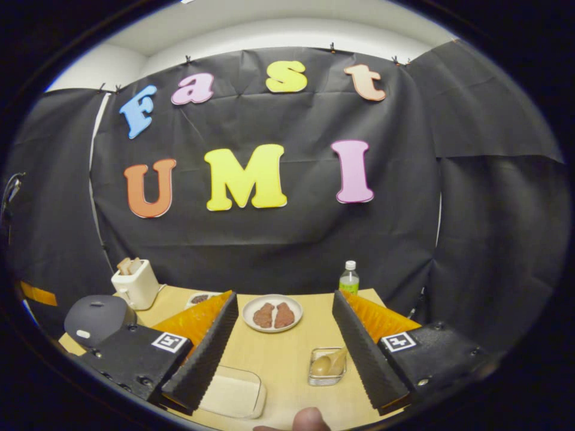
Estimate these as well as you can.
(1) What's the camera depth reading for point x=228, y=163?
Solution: Around 77.1 centimetres
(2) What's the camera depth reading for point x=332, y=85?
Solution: Around 72.0 centimetres
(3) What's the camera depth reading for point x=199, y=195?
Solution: Around 76.8 centimetres
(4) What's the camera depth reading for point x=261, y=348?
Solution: Around 40.8 centimetres
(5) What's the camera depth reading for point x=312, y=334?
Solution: Around 46.0 centimetres
